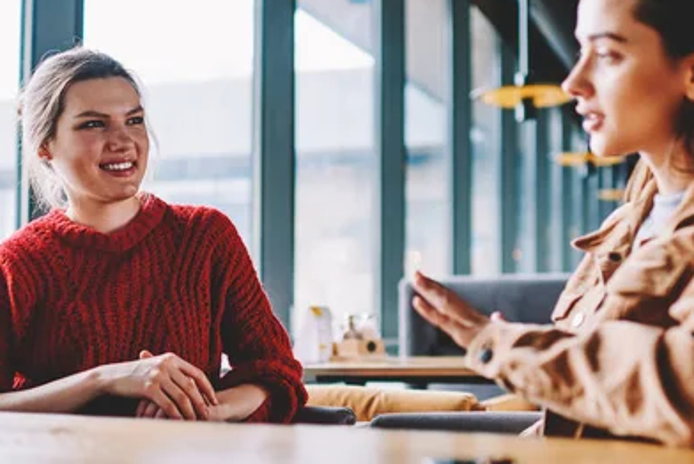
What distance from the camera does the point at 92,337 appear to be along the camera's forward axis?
1.94m

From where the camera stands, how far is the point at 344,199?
5.81 meters

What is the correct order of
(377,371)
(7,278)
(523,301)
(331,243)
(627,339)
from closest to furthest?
(627,339), (7,278), (377,371), (523,301), (331,243)

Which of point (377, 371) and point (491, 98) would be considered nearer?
point (377, 371)

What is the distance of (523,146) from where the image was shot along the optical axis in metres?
10.4

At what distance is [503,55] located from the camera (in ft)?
29.0

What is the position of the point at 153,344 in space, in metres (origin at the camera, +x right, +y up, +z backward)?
(-0.40, -0.23, -1.98)

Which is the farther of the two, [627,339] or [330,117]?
[330,117]

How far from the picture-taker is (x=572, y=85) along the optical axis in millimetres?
1344

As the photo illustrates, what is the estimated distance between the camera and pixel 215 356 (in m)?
2.10

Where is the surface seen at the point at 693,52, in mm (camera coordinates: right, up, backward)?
(439, 228, -1240)

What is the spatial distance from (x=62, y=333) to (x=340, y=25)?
3.92 m

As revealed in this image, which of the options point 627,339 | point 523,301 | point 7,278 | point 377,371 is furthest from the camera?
point 523,301

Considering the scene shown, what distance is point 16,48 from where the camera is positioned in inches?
112

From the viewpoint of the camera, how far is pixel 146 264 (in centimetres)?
203

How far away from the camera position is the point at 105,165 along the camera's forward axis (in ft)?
6.77

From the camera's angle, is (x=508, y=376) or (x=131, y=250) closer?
(x=508, y=376)

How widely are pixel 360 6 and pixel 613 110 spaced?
15.3ft

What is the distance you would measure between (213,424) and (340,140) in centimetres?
457

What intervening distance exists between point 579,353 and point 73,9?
227cm

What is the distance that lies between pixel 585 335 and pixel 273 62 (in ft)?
10.7

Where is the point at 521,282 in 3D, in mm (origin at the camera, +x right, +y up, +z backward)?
(759, -220, -4198)

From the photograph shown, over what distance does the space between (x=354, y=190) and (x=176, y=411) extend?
14.4 ft
